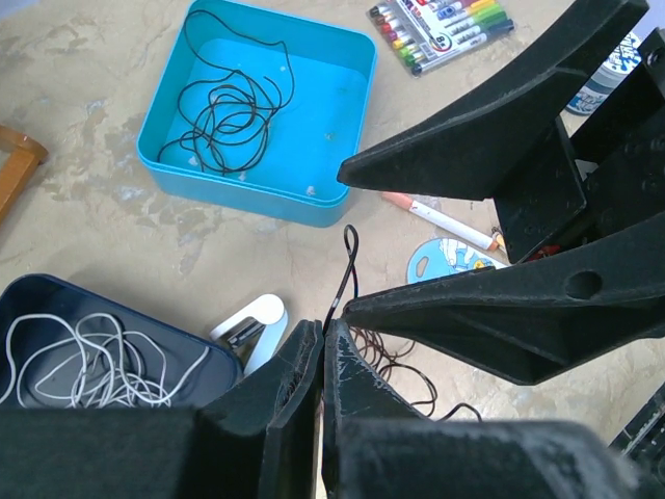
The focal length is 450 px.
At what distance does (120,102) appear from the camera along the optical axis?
0.45 m

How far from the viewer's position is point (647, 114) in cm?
15.5

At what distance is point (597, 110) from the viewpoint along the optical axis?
0.17 meters

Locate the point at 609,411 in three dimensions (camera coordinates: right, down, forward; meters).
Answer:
(0.260, 0.151, 0.404)

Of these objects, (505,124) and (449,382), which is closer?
(505,124)

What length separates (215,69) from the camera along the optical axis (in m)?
0.47

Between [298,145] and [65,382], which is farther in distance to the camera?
[298,145]

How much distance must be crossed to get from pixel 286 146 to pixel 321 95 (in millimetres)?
71

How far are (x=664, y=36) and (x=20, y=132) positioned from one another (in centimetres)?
50.3

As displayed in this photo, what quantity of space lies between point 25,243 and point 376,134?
1.133 feet

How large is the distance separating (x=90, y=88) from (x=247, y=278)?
252 mm

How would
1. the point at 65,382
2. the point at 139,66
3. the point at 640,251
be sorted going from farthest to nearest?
the point at 139,66, the point at 65,382, the point at 640,251

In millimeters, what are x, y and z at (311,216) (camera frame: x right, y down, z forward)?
(-19, -30, 409)

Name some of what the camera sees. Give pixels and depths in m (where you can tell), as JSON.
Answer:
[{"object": "thin black cable", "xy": [229, 114]}, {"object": "thin dark brown cord", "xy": [348, 260]}, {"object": "square teal plastic tray", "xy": [244, 191], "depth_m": 0.387}, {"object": "thin white cable", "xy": [88, 359]}]

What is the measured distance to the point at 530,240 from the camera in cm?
18.2

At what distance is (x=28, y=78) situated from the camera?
0.45 meters

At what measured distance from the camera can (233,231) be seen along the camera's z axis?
423 mm

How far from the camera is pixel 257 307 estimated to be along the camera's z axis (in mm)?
378
